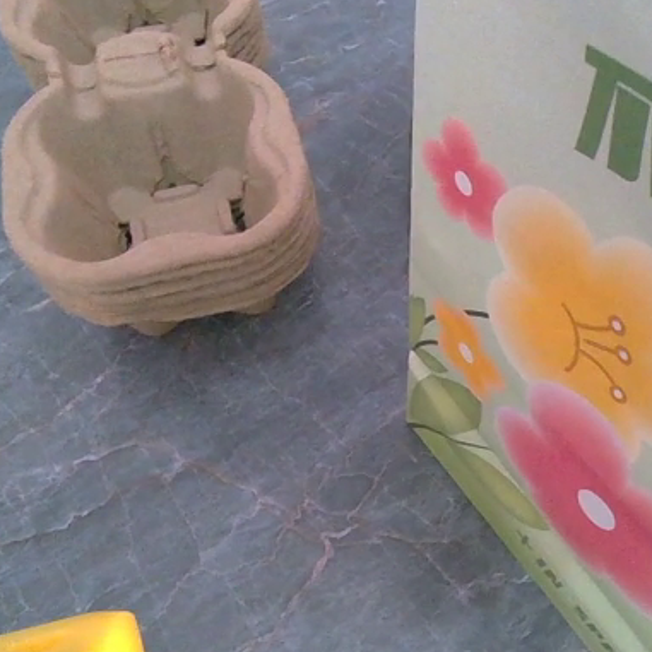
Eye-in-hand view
(1) To pick up the brown pulp cup carrier at 158,204, how wide is it across, in centimeters? Format: JSON
Solution: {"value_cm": 10.5}
